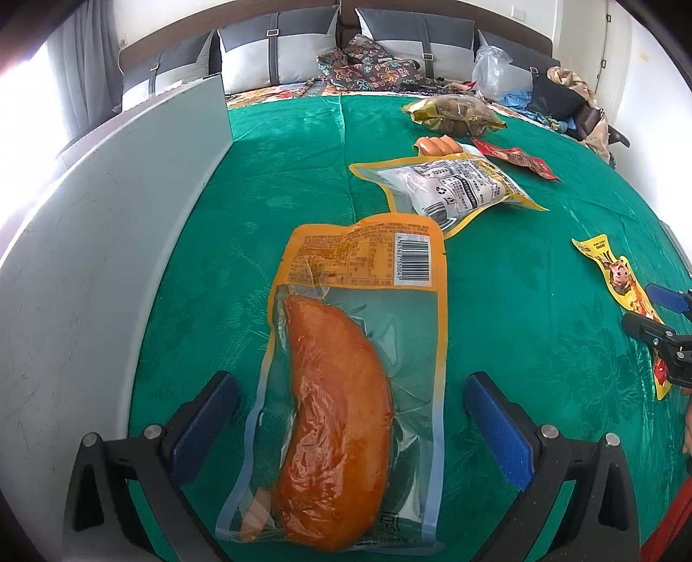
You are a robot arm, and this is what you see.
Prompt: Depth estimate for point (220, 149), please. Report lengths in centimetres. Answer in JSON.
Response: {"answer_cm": 24.7}

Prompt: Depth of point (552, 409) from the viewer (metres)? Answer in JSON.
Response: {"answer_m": 0.100}

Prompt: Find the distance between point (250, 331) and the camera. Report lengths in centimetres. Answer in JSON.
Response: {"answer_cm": 13.1}

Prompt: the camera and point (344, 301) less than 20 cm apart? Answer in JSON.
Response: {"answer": true}

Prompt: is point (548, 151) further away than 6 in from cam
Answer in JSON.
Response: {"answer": true}

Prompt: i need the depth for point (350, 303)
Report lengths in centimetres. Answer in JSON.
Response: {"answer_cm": 13.0}

